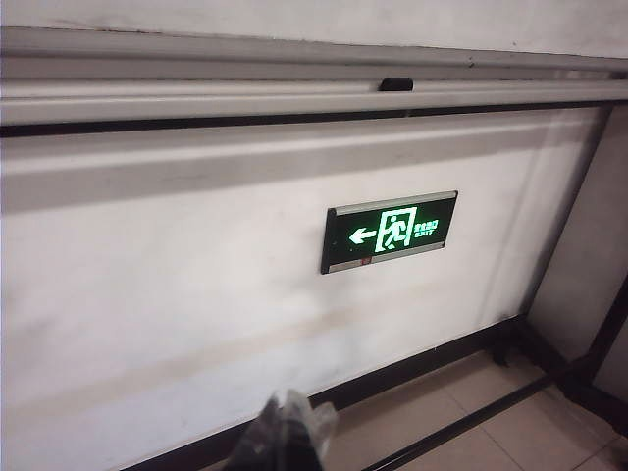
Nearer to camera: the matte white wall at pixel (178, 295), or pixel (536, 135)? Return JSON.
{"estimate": "matte white wall at pixel (178, 295)"}
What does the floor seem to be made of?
The floor seems to be made of pale tiles.
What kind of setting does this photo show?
An indoor corner with pale walls
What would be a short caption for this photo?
Glowing green exit sign on a wall
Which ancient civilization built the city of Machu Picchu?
Machu Picchu was built by the Inca civilization.
